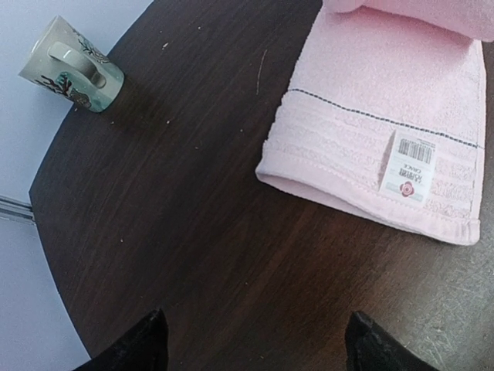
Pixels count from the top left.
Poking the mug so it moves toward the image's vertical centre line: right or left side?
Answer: left
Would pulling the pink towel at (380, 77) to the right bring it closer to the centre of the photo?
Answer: no
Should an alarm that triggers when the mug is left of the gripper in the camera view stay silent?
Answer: no
